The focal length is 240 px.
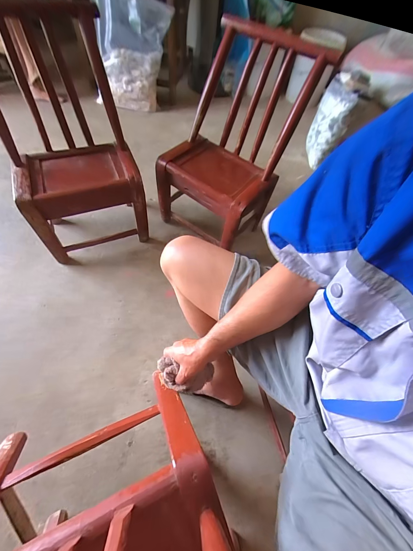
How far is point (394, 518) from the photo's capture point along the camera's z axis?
0.293 m

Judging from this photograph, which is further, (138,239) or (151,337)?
(138,239)

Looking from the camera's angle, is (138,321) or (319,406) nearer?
(319,406)

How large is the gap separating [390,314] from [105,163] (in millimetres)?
938

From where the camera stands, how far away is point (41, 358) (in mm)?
761

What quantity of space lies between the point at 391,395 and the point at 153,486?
331 millimetres

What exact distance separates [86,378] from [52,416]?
12.2 centimetres

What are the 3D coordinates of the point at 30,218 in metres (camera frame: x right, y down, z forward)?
(-0.553, -0.180, 0.762)

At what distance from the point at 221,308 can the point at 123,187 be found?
563 mm

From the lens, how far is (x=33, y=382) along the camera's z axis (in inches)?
28.52

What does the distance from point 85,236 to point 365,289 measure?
3.705 ft

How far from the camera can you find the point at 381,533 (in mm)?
295

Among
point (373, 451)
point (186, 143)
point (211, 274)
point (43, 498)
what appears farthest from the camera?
point (186, 143)

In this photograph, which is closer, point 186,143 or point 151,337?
point 151,337

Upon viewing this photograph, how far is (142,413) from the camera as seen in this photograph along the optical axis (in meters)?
0.488

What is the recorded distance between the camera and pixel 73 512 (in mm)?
579

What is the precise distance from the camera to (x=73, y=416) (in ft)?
2.271

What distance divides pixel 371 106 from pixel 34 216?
1.660 metres

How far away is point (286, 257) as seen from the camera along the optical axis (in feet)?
1.210

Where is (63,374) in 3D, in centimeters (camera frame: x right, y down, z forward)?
(-43.9, 30.2, 74.4)

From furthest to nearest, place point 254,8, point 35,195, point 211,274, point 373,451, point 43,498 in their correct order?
point 254,8, point 35,195, point 43,498, point 211,274, point 373,451

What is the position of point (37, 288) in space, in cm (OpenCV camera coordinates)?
(-61.8, 4.9, 88.8)

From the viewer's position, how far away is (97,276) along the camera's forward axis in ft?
3.017
